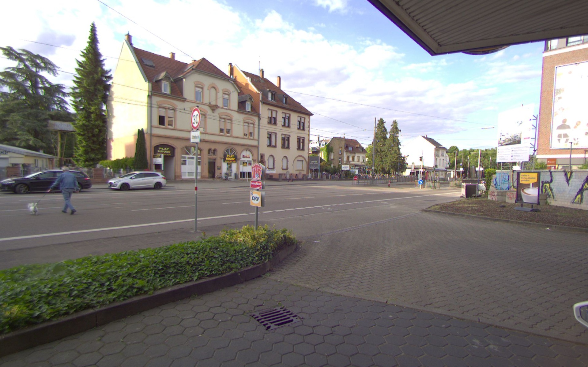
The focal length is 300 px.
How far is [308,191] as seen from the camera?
2331cm

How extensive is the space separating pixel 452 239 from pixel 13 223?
12207mm

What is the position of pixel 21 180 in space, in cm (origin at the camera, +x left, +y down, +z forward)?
(1740, -33, 1911)

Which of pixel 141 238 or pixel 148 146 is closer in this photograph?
pixel 141 238

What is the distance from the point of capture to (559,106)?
31663mm

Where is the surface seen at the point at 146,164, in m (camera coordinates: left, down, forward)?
(16.07, -2.20, 32.29)

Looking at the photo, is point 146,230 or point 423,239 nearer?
point 423,239

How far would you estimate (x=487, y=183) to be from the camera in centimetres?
2239

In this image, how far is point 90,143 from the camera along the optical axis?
39.2m

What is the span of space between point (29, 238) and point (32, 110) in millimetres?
73345

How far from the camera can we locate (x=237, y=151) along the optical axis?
4192 cm

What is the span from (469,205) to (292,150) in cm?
3889

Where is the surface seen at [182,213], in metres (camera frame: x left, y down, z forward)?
(4.36, 1.01, 11.53)

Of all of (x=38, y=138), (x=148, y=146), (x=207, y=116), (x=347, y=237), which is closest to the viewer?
(x=347, y=237)

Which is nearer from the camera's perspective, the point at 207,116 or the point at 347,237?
the point at 347,237

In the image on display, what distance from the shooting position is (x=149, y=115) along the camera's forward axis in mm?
32584

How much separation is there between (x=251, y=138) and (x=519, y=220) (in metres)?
37.5

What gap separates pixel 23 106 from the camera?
62.2m

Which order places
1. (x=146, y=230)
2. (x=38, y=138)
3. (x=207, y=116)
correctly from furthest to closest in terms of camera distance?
(x=38, y=138)
(x=207, y=116)
(x=146, y=230)

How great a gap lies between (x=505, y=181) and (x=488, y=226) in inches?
542

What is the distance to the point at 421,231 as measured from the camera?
28.6 feet

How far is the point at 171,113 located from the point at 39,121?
44.9 m

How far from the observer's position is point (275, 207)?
14141 mm
